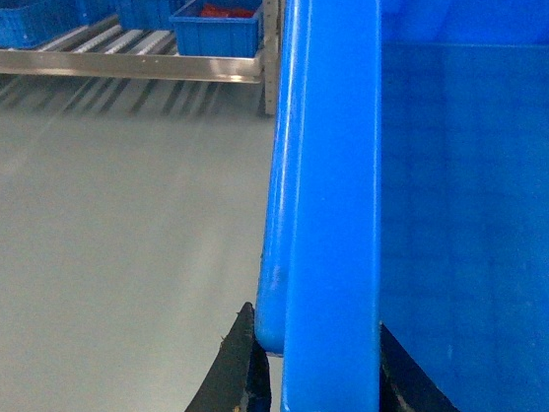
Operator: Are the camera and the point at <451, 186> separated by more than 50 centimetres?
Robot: no
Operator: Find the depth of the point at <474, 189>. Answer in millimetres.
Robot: 237 millimetres
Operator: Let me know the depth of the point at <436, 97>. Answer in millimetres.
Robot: 260 millimetres
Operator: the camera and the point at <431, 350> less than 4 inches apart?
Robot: no
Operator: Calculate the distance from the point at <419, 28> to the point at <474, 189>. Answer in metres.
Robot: 0.111 metres
